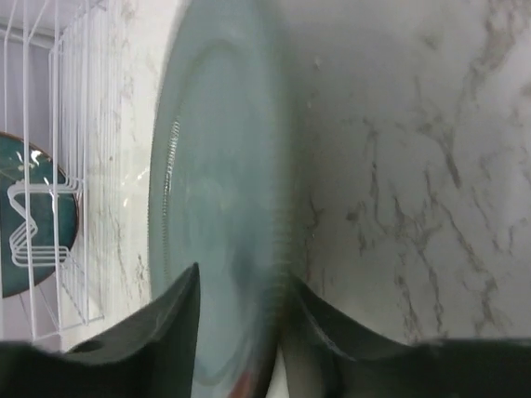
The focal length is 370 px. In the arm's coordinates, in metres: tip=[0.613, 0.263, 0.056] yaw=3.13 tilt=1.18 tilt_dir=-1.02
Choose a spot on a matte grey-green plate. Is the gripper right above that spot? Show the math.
Matte grey-green plate: pixel (221, 197)
Spot straight below the gripper: (300, 269)
Offset right in the picture ≈ -0.038 m
Offset up in the picture ≈ 0.036 m
Picture right, in the arm's axes = (cos(yaw), sin(yaw)) = (cos(3.13), sin(3.13)) = (-1.000, 0.012)
Picture up, in the arm's axes = (-sin(yaw), cos(yaw)) = (-0.012, -1.000)
Move = offset right · picture right + offset up · picture up = -0.038 · (-1.000, 0.012) + 0.036 · (-0.012, -1.000) = (0.038, -0.036) m
Goal = tip + move = (0.613, 0.263) + (0.038, -0.036) = (0.651, 0.227) m
Length of the move = √(0.038² + (-0.036)²) = 0.052 m
Lined up (within 0.02 m)? 0.052 ≥ 0.02, so no
